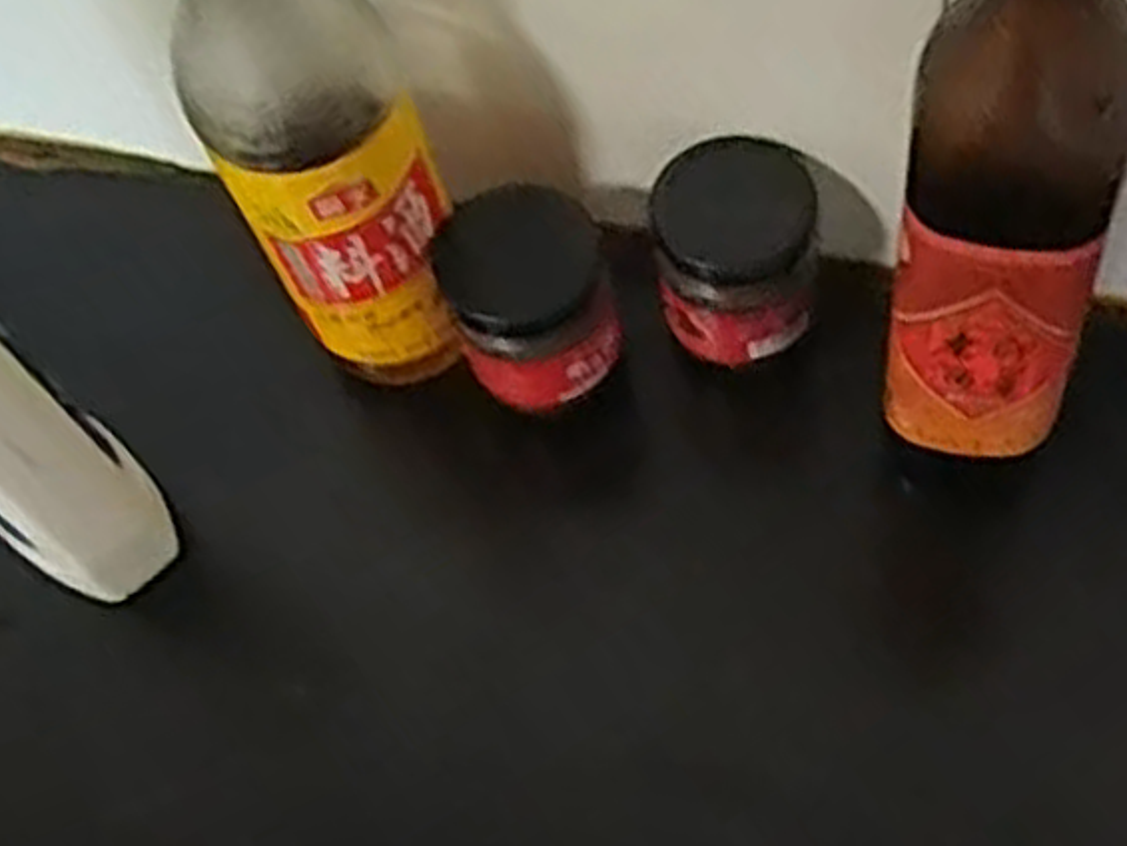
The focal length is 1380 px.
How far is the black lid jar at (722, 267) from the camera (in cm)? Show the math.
Endpoints: (733, 135), (733, 371)
Physical size: about 8.8 cm
Size in pixels = 371 - 135 = 236 px
Distance = focal length * physical size / size in pixels = 1380 * 8.8 / 236 = 51.5 cm
